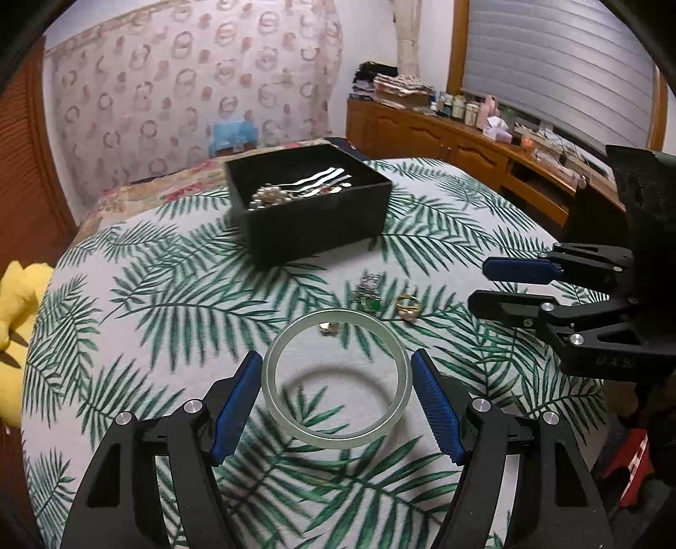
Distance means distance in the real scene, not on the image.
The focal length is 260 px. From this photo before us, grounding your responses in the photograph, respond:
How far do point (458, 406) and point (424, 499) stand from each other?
78mm

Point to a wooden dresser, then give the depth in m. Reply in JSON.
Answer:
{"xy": [465, 144], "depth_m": 1.116}

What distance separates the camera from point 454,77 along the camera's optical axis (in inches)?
50.48

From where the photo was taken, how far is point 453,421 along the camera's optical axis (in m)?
0.07

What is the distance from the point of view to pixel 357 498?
0.10 meters

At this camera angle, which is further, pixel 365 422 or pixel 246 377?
pixel 365 422

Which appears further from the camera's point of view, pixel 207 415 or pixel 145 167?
pixel 145 167

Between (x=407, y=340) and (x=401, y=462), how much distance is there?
8.2cm

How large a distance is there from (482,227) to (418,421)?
0.25 m

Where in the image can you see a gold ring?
(408, 306)

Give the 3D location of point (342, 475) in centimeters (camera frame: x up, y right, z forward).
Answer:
(-9.8, 0.2, 11.1)

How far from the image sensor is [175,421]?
0.06 meters

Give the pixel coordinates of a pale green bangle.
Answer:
(336, 378)

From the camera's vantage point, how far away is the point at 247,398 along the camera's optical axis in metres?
0.09

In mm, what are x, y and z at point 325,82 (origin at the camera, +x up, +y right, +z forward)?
(1664, -100, 1625)

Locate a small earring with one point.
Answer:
(328, 327)

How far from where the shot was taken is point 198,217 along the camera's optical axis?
0.865 ft

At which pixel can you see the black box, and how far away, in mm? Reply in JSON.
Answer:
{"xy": [313, 207], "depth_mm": 188}

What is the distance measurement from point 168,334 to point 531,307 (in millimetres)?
236

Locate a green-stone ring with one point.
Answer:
(372, 304)

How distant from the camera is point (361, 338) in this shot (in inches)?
6.72

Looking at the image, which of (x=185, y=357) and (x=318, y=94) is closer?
(x=185, y=357)

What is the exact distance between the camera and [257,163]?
25.4 cm
